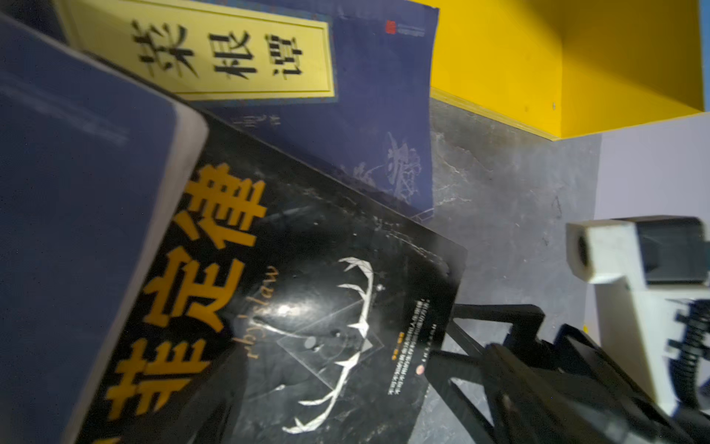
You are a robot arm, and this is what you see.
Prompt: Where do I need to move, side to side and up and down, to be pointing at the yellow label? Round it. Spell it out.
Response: Left: five centimetres / up: ten centimetres.

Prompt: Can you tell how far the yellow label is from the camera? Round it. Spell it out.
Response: Nine centimetres.

